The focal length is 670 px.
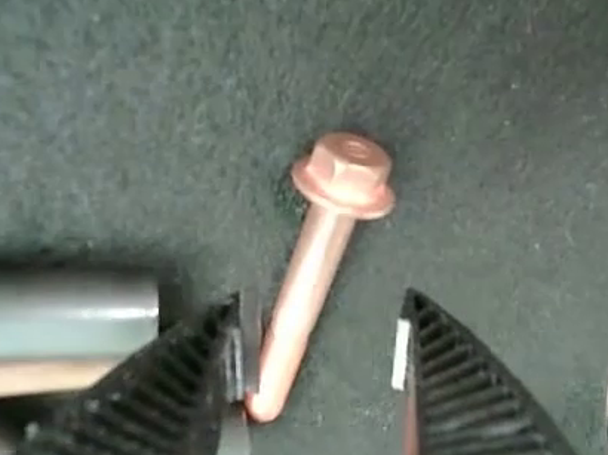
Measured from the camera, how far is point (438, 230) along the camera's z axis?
0.15m

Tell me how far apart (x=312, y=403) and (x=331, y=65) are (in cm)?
9.3

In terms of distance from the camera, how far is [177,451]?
9.1cm

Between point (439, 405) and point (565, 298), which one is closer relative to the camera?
point (439, 405)

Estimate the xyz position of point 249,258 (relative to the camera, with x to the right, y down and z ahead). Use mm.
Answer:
(-12, 7, 145)

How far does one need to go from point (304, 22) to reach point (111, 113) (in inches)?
1.48

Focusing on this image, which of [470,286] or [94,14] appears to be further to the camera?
[470,286]

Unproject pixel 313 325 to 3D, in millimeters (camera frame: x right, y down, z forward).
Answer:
(2, 22, 151)

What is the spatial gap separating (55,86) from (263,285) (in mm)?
61

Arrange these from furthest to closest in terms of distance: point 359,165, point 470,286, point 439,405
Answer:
point 470,286 > point 359,165 > point 439,405

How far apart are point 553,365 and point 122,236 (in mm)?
131

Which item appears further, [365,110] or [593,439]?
[593,439]

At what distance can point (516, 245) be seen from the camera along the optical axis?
0.17 m

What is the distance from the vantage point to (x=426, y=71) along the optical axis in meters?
0.13

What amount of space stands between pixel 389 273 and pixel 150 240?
56 mm

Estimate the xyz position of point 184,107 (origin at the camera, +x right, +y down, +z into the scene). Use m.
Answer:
(-0.022, -0.022, 0.122)

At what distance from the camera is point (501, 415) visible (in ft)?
0.31

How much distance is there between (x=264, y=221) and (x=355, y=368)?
55 mm

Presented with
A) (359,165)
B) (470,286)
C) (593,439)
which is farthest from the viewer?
(593,439)

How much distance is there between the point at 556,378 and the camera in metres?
0.20

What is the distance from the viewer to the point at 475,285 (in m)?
0.17

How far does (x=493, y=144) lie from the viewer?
0.477 ft

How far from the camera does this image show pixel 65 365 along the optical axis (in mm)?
136
